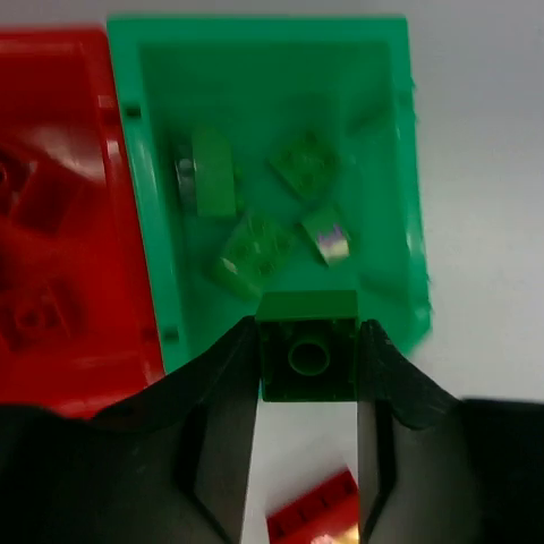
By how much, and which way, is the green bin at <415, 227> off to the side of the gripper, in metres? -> 0.049 metres right
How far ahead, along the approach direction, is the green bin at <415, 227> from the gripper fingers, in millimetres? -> around 65 millimetres
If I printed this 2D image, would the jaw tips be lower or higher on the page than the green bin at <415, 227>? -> lower
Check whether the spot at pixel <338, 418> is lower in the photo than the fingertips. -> yes
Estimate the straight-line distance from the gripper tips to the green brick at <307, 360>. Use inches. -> around 0.6 inches
